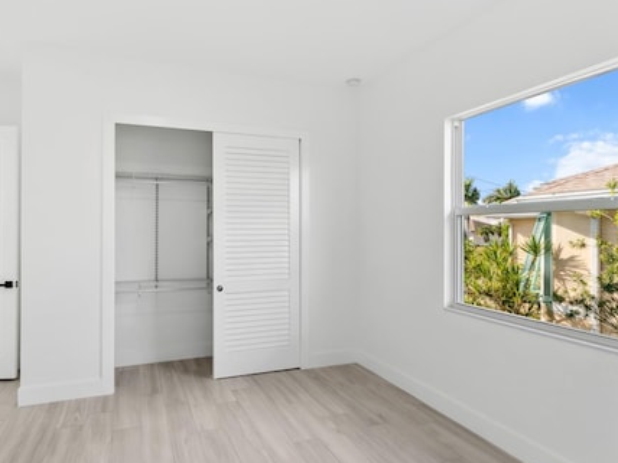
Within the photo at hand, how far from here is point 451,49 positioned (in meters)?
2.86

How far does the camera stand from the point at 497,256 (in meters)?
2.73

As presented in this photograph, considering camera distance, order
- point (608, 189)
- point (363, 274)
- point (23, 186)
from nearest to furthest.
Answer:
point (608, 189) < point (23, 186) < point (363, 274)

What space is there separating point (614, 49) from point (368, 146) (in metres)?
1.94

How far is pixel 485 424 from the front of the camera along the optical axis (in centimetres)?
258

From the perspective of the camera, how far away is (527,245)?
2.53 metres

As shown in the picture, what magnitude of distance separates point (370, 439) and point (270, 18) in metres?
2.66

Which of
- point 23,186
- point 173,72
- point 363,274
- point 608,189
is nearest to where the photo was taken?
point 608,189

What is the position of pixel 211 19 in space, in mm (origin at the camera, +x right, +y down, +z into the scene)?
(-628, -1347, 2533)

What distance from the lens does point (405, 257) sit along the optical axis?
10.8 feet

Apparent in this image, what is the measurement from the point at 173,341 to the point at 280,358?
1.07 meters

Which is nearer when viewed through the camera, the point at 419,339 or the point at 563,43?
the point at 563,43

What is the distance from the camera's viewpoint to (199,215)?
3.94 m

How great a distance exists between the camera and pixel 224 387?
3.20 meters

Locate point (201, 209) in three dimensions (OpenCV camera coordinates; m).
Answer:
(-1.08, -0.21, 3.94)

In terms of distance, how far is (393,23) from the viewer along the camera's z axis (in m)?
2.73

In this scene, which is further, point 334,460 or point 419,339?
point 419,339

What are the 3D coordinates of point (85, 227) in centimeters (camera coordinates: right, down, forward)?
(-167, -3, 287)

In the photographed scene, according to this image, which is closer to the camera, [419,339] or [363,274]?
[419,339]

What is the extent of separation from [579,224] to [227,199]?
236 cm

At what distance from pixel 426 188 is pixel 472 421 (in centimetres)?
156

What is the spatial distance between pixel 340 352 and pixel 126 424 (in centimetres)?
198

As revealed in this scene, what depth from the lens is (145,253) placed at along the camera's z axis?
146 inches
